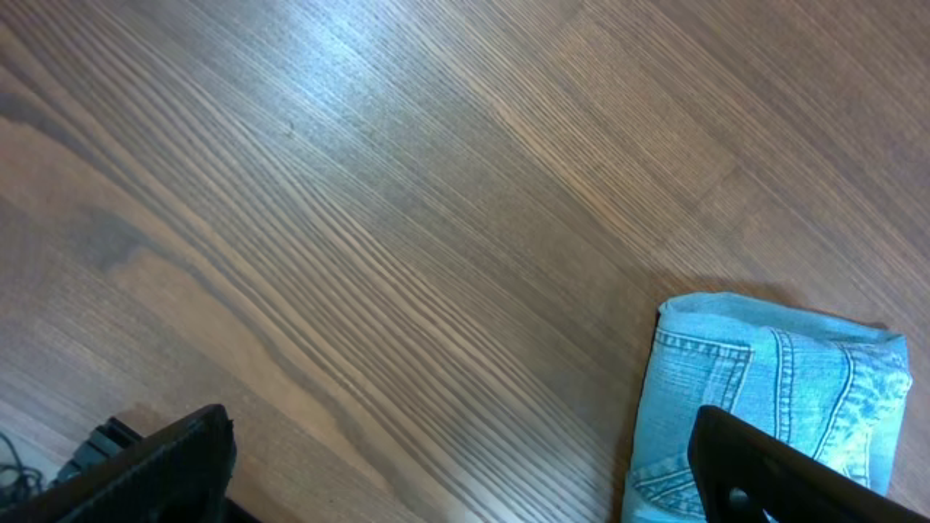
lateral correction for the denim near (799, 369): Right.
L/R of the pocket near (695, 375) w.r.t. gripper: Right.
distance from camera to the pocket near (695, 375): 12.9 in.
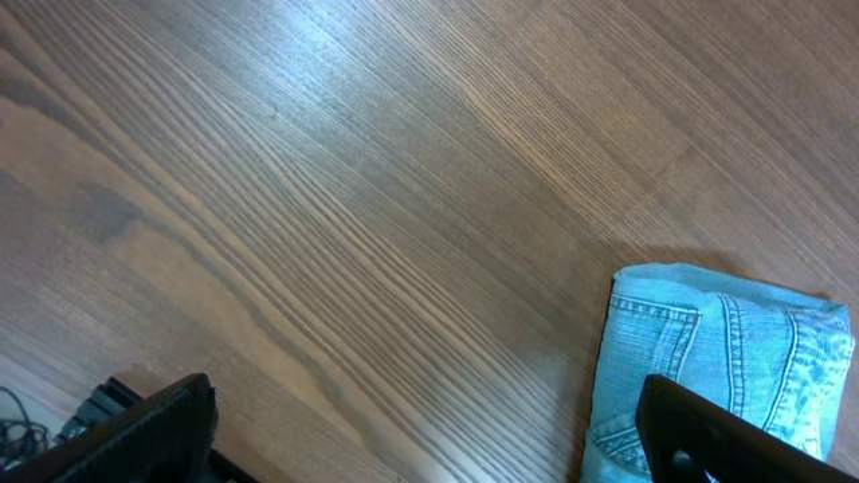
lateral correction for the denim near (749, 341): Right.
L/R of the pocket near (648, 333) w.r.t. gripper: Right.
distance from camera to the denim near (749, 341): 12.4 in.
